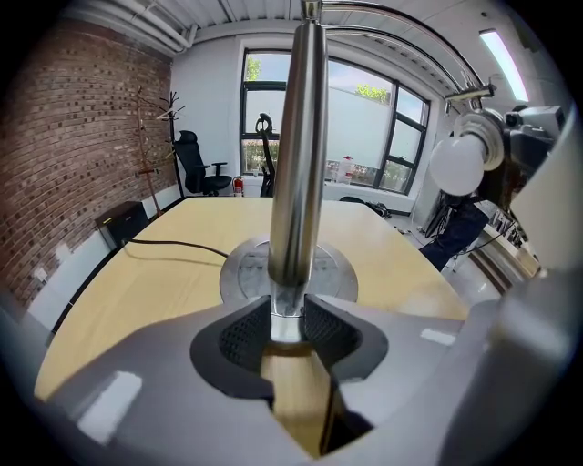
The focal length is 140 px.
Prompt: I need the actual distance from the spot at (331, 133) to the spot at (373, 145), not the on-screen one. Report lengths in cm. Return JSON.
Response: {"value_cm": 87.8}

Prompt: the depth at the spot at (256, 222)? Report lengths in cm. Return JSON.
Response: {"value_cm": 30.4}

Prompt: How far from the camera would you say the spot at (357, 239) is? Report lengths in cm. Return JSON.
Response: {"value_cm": 26.8}

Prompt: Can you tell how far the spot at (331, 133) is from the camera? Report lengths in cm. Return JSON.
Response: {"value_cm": 200.7}

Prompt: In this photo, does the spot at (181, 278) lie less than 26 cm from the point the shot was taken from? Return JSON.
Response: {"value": true}

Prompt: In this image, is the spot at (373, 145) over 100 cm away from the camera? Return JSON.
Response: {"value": true}

